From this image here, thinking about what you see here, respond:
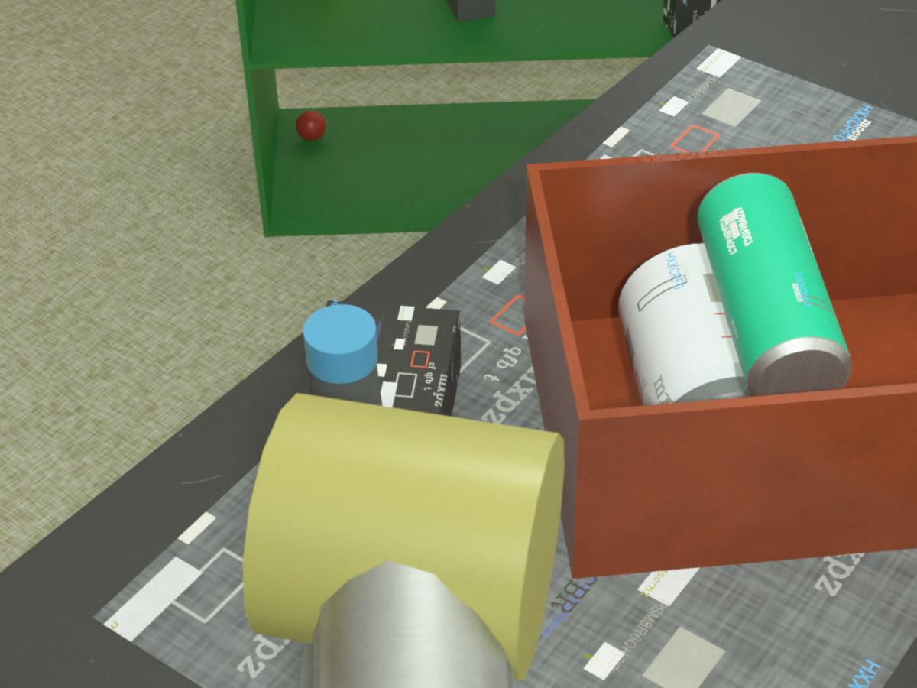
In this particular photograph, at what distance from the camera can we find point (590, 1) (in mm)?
2242

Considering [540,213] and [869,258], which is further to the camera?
[869,258]

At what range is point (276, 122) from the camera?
248.6 centimetres

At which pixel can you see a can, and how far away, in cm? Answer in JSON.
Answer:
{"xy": [772, 288], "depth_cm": 88.3}

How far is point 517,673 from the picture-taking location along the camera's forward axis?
1.817 feet

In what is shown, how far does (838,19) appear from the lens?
4.266ft

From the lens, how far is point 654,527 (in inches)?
35.43

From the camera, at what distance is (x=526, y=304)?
41.28 inches

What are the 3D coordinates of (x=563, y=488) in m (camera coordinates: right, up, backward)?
(0.056, -0.076, -0.929)

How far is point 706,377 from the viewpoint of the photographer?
91.4 cm

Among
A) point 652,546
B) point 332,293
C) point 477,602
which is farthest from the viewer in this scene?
point 332,293

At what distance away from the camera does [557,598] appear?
91.3 centimetres

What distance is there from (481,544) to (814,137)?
2.391 feet

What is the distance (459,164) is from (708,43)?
1171mm

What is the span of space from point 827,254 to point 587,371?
0.16 m

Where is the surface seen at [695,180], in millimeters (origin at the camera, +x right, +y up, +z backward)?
(135, 93, -996)

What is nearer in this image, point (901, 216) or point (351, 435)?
point (351, 435)

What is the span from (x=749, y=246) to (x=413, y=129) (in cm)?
162.4
